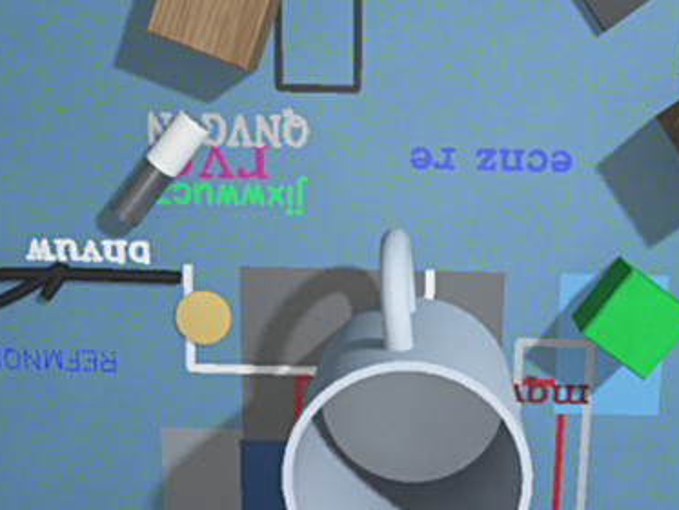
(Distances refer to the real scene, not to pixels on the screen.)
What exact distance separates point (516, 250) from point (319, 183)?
0.085 m

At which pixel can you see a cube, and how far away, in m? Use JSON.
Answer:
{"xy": [632, 317], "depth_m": 0.390}

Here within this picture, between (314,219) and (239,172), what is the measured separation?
3.6cm

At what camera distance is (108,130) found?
0.428 metres

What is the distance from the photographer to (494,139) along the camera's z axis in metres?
0.415

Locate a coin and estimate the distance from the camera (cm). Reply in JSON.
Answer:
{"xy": [202, 317], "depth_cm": 43.7}

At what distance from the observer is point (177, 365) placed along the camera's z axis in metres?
0.444

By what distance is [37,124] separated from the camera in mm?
430

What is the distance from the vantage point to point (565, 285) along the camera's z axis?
42.2 centimetres

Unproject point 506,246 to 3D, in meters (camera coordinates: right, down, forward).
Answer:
(0.069, -0.003, 0.422)

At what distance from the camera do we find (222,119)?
42.3 centimetres

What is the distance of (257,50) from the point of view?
40.1cm

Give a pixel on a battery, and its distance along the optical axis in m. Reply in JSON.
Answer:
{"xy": [159, 168], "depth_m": 0.414}

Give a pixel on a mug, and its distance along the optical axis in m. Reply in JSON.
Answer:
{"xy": [408, 443], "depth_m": 0.437}

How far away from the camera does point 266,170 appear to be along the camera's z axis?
425 millimetres

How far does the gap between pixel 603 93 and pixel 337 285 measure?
13.2 centimetres

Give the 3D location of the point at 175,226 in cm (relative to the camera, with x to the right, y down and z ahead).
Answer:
(-6.7, -1.1, 43.3)
